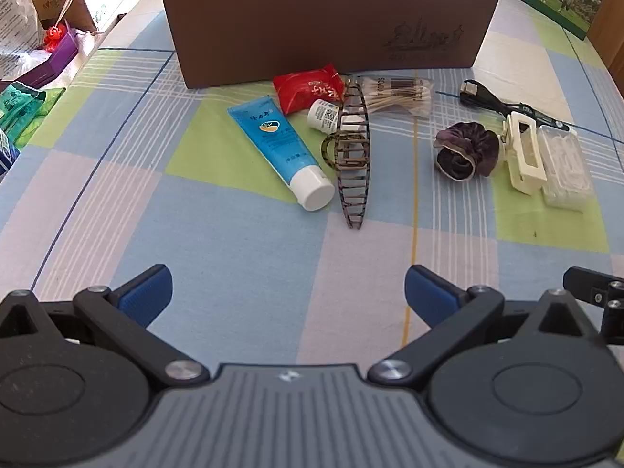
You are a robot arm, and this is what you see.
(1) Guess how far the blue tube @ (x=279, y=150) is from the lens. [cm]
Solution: Maybe 29.0 cm.
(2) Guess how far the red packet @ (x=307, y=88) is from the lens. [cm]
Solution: Maybe 33.1 cm.
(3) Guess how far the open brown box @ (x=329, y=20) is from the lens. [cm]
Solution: Maybe 31.3 cm.
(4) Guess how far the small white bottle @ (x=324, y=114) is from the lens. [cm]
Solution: Maybe 31.0 cm.
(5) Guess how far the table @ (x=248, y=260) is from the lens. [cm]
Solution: Maybe 25.9 cm.
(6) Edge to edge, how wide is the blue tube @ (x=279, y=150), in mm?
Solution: About 34 mm across.
